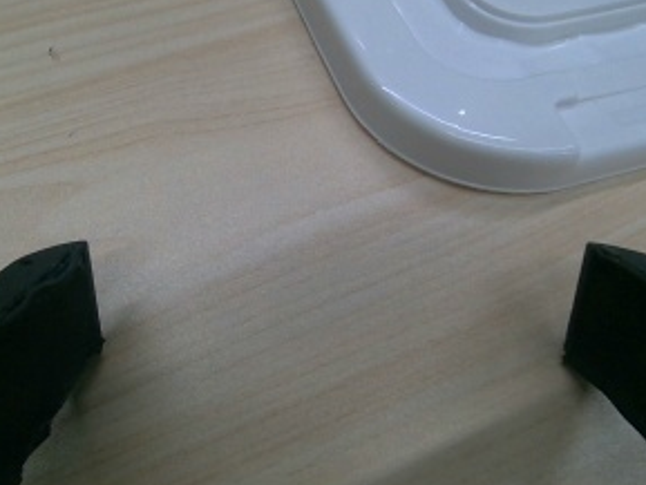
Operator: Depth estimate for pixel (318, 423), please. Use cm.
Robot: approx. 9.1 cm
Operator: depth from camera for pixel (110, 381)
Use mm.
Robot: approx. 92 mm
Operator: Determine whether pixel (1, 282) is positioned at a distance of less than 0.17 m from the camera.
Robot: yep
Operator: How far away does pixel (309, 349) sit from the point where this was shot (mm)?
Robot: approx. 97 mm
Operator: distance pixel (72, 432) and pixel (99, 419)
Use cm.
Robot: approx. 0.5 cm
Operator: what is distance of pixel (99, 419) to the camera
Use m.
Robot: approx. 0.089 m
